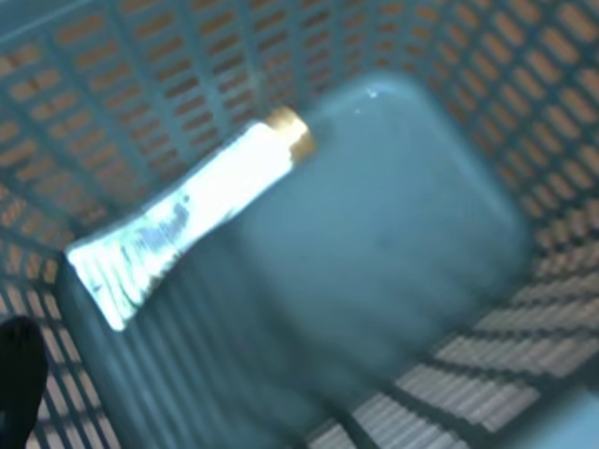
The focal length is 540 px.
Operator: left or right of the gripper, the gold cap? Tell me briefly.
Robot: Left, that's it.
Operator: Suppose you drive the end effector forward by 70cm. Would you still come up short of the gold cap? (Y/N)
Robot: N
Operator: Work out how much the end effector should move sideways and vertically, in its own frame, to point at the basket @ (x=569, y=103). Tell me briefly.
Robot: It's 16.3cm right and 5.2cm down in the gripper's frame.
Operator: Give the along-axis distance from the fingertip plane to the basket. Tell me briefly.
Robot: The basket is 26.4cm ahead.
